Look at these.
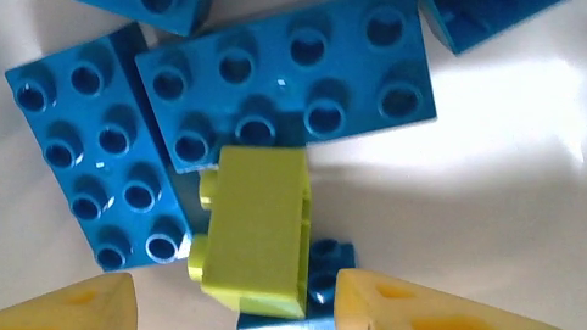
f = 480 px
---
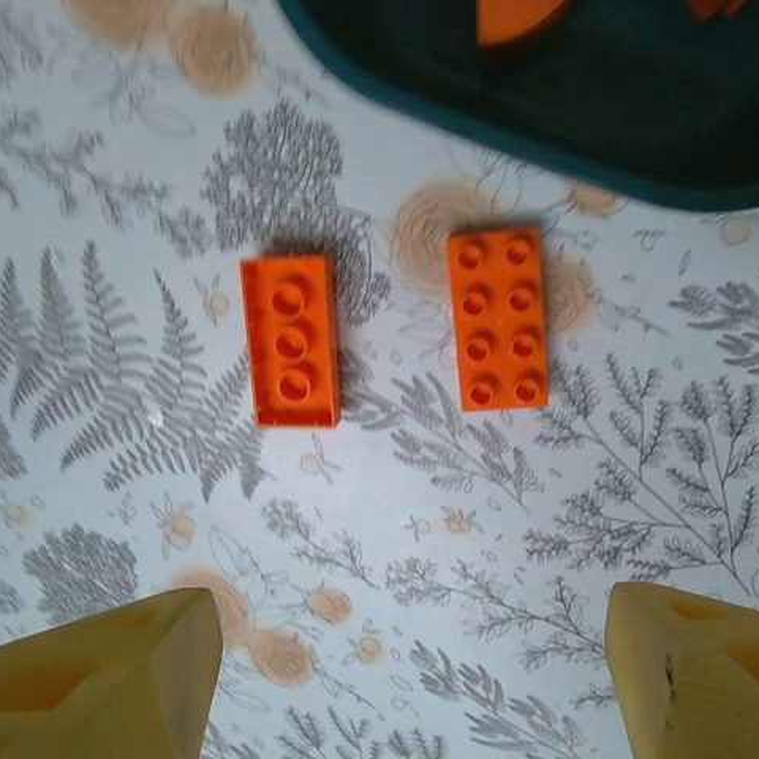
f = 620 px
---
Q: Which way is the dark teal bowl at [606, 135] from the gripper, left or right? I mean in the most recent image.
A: right
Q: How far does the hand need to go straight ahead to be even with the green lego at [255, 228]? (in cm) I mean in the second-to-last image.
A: roughly 1.3 centimetres
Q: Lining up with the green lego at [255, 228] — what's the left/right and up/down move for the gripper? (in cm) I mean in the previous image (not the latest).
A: 0.4 centimetres to the right, 0.5 centimetres up
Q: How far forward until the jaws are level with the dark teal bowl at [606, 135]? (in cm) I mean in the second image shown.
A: roughly 14.5 centimetres
